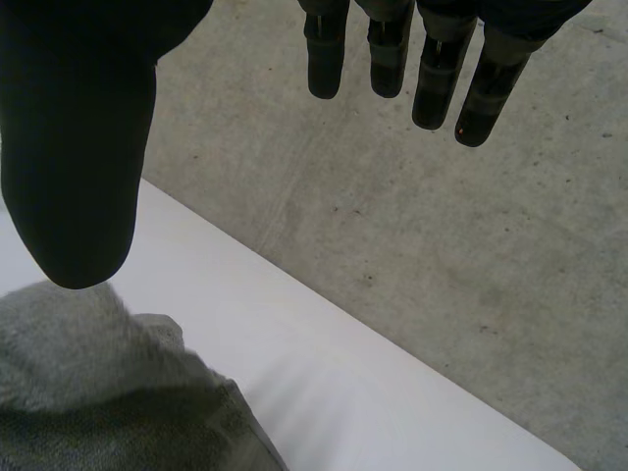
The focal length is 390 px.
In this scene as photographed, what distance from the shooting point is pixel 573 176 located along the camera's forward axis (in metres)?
0.568

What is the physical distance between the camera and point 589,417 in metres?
0.589

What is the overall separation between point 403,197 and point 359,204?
0.251ft

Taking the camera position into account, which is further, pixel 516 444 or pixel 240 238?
pixel 240 238

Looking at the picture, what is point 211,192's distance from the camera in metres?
0.777

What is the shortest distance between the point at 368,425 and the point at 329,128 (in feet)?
1.559

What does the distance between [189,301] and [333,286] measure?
0.944 ft

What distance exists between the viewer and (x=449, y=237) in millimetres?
634

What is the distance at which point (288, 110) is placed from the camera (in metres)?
0.708

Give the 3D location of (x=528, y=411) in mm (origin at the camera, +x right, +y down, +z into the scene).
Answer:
(351, 289, 616)

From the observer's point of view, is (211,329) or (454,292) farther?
(454,292)

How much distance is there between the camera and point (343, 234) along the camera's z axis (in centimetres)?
69.3

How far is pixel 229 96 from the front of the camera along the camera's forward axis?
0.746 metres

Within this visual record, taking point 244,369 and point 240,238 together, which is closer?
point 244,369

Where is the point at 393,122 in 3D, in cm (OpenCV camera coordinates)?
(14.0, -18.5, 64.7)

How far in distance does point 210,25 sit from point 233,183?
1.016ft

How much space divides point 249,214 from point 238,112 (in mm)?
197

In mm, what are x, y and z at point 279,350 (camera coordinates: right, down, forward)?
(-40, 151, 492)

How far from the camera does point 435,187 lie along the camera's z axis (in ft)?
2.082

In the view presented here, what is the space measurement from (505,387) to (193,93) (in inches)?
30.67

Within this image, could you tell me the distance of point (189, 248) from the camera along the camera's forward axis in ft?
2.077
